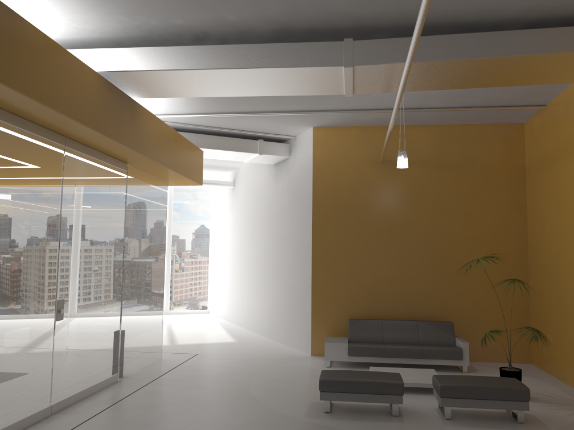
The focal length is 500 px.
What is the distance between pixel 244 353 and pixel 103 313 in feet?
11.6

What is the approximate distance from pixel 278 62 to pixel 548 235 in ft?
18.3

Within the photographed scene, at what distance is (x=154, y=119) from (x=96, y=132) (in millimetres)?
1748

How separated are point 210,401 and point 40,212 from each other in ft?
10.3

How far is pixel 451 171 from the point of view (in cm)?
971

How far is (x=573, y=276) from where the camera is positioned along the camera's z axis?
7.46 metres

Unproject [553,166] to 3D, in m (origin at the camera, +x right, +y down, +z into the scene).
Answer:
(4.34, -0.79, 8.20)

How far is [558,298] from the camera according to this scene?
8.00m

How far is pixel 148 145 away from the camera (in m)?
7.39

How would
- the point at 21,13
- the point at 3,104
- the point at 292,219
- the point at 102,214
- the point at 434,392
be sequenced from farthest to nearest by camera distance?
1. the point at 292,219
2. the point at 102,214
3. the point at 434,392
4. the point at 21,13
5. the point at 3,104

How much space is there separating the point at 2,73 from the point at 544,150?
318 inches

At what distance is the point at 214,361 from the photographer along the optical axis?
908 cm

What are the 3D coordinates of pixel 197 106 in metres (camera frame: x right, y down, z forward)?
(-1.58, -1.91, 8.88)

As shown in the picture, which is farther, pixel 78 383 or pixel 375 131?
pixel 375 131

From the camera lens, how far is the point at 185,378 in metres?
7.75

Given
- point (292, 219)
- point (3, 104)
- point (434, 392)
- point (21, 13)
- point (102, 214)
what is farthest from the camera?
point (292, 219)

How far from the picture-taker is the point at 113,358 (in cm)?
738

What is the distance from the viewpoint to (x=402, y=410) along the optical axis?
6.20 metres

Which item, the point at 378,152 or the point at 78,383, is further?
the point at 378,152

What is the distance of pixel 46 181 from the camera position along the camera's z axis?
5.77 m

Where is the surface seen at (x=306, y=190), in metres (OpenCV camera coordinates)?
(0.40, -0.49, 10.27)

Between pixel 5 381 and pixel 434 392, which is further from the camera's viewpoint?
pixel 434 392

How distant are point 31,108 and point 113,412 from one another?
357 cm
